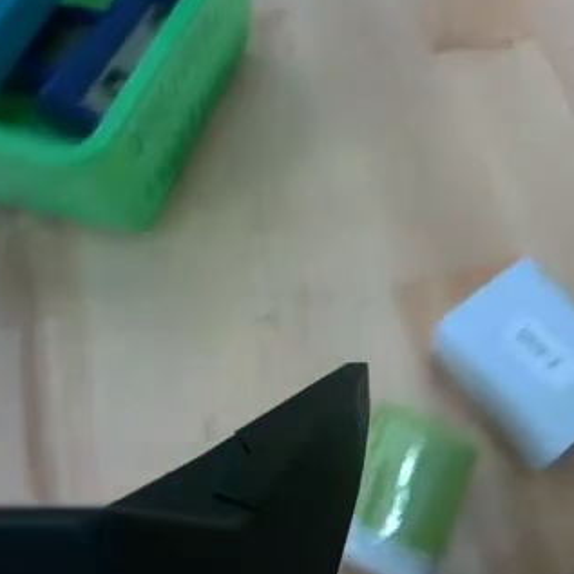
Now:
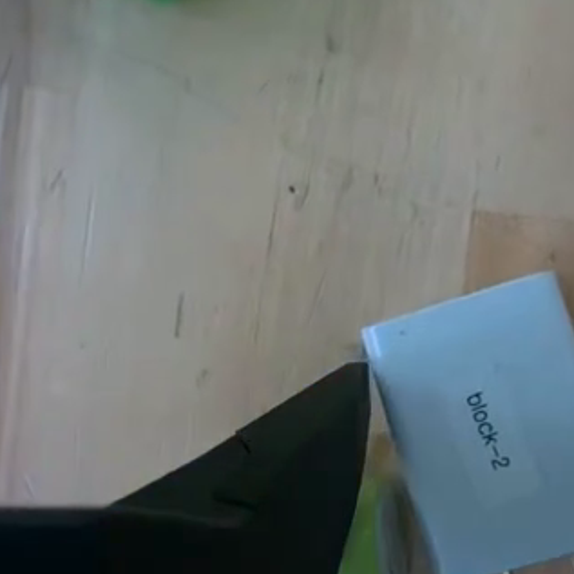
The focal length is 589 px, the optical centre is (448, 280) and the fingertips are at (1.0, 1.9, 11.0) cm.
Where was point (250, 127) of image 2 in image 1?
[222, 292]
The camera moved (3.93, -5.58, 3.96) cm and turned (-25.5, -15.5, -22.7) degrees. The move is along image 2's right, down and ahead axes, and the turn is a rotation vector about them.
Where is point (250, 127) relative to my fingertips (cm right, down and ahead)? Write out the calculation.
Match in image 1: (222, 292)
Lens distortion: small
With the camera's turn undone = (222, 292) rotated by (25.5, 15.5, 22.7) degrees = (441, -38)
Shift in x = 441 − 250 = 191 px
Pixels from centre = 441 − 448 = -7 px
Depth = (focal length × move right − pixels from centre × move ahead) / shift = (589 × 3.93 − (-7) × 3.96) / 191 = (2314.77 − (-27.72)) / 191 = 2342.49 / 191 = 12.3 cm
Right of the camera = (x − centre x) × depth / focal length = (250 − 448) × 12.3 / 589 = -4.1 cm
Down from the camera = (y − centre y) × depth / focal length = (127 − 280) × 12.3 / 589 = -3.2 cm
Offset = (right, down, depth) − fingertips = (-4.1, -3.2, 12.3) − (1.0, 1.9, 11.0) = (-5.1, -5.1, 1.3) cm
If I closed now, would that point be between the fingertips? no
